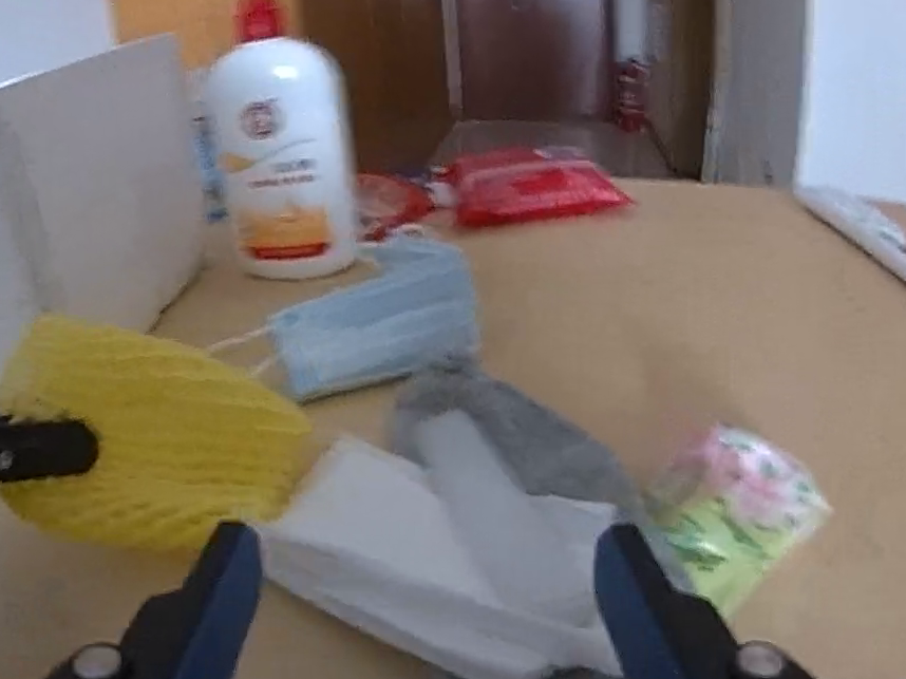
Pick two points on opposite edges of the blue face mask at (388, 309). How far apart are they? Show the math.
Real size ~ 9.3 cm
Opposite edges: (274, 344), (473, 284)
Size in pixels = sqrt((473 - 274)**2 + (344 - 284)**2) = 208 px
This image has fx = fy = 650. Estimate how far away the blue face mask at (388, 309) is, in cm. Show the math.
Distance from the camera = focal length * real size / size in pixels = 650 * 9.3 / 208 = 29.1 cm
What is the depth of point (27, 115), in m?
0.234
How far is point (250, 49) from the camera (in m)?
0.323
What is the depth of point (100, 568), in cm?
20.8
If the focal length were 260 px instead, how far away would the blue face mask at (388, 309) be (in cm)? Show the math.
Distance from the camera = focal length * real size / size in pixels = 260 * 9.3 / 208 = 11.6 cm
